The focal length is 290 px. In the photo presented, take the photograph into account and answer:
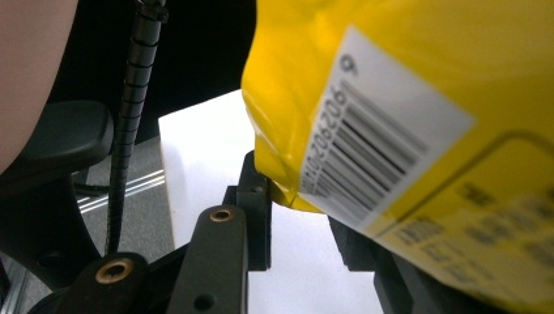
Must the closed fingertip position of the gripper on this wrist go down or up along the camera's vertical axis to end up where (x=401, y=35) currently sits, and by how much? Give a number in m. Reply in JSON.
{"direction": "up", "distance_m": 0.028}

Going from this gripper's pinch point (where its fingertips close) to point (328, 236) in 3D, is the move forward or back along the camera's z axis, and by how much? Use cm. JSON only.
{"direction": "forward", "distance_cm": 11.2}

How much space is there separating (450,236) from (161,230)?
1065mm

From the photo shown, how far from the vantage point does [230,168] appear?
28.9 centimetres

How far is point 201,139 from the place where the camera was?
1.065 feet

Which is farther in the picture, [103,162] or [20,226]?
[103,162]

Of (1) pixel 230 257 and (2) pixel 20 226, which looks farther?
(2) pixel 20 226

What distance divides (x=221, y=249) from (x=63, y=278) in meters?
0.345

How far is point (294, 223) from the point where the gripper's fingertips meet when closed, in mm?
134

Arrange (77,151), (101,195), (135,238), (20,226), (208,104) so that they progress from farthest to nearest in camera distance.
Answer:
(101,195) → (135,238) → (208,104) → (20,226) → (77,151)

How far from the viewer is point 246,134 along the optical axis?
0.318m

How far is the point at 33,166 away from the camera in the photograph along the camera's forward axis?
0.657 feet

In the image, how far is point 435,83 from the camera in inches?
1.93

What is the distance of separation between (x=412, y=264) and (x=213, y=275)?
0.043 meters

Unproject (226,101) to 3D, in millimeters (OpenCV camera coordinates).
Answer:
(-64, -71, 364)

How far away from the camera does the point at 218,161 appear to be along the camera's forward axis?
11.72 inches

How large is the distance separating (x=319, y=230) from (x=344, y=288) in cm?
4.7

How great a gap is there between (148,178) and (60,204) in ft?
3.188

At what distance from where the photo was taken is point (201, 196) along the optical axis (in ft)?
0.888

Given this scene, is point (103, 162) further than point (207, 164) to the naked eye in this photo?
Yes

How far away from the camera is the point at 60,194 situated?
26.2 cm

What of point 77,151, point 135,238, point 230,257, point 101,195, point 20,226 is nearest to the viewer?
point 230,257

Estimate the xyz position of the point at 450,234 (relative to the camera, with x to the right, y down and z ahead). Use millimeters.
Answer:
(37, 17, 61)

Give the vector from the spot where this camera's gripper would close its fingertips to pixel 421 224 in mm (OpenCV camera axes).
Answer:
(24, 9, -48)

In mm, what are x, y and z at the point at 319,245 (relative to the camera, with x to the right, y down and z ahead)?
(33, 69, 220)

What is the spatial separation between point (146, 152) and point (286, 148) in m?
1.362

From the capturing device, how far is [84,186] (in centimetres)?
113.1
